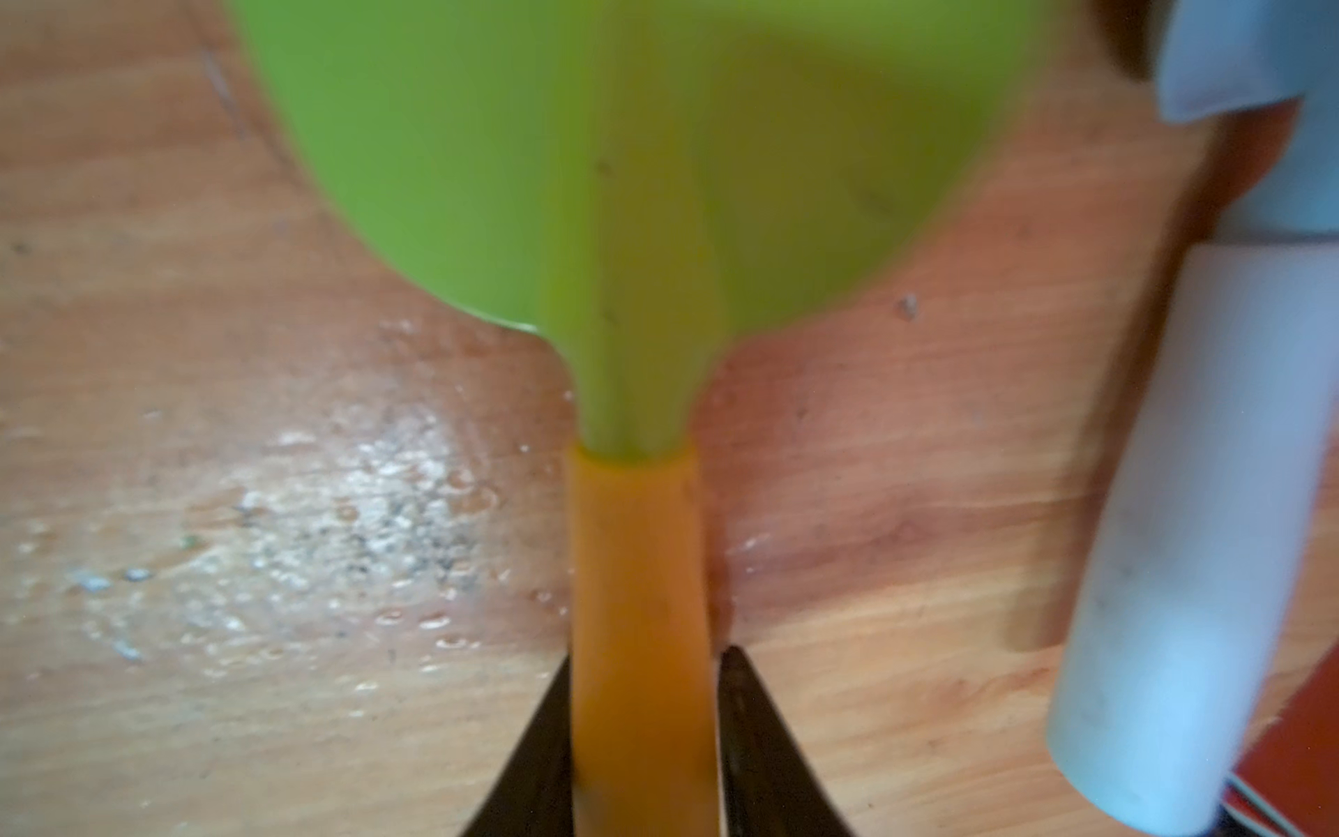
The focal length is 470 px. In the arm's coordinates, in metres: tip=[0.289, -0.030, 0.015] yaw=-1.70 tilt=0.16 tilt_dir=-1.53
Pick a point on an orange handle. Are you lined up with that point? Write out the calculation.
Orange handle: pixel (644, 667)
Going straight down, the gripper lands at: (657, 672)
Error right in the picture ≈ -0.006 m
Error up in the picture ≈ 0.029 m
Picture right, in the arm's axes = (cos(yaw), sin(yaw)) = (cos(-1.70), sin(-1.70)) = (-0.129, -0.992)
Picture up, in the arm's axes = (-sin(yaw), cos(yaw)) = (0.992, -0.129)
Move = error right · picture right + error up · picture up = -0.006 · (-0.129, -0.992) + 0.029 · (0.992, -0.129) = (0.030, 0.002) m
Goal = tip + move = (0.289, -0.030) + (0.030, 0.002) = (0.319, -0.028) m
Length of the move = √(0.030² + 0.002²) = 0.030 m
Lined up (within 0.02 m)? 0.030 ≥ 0.02, so no
